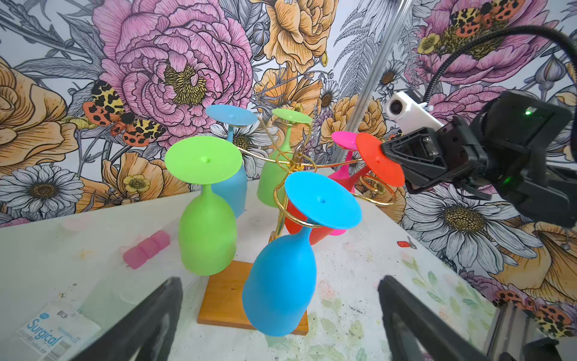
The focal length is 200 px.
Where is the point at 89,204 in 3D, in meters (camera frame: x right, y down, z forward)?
(-0.498, 0.072, 0.522)

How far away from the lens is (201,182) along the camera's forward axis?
0.615 ft

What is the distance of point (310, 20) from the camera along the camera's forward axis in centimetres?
59.2

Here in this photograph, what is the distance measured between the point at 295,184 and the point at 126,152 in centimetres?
51.5

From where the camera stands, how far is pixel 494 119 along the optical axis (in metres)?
0.276

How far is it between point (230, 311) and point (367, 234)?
0.504 m

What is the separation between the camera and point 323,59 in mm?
690

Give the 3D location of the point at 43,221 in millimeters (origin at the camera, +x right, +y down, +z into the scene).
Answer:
(-540, 100, 457)

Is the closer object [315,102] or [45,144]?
[45,144]

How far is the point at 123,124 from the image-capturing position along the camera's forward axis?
1.547ft

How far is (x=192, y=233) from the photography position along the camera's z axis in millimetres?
253

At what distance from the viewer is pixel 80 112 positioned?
0.419 metres

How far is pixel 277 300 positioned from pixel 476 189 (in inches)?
12.85

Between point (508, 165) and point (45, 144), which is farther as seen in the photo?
point (45, 144)

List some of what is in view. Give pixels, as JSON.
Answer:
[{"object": "orange-red wine glass", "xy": [379, 164]}]

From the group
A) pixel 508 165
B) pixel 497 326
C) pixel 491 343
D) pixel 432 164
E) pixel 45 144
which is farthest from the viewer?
pixel 497 326

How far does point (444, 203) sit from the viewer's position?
0.731 metres

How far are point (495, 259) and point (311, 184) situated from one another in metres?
0.818
